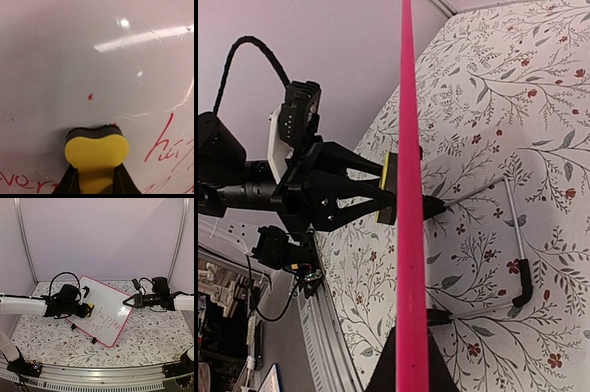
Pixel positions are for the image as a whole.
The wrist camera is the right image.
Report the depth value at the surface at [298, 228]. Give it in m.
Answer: About 0.254 metres.
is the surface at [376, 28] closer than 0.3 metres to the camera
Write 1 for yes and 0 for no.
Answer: 0
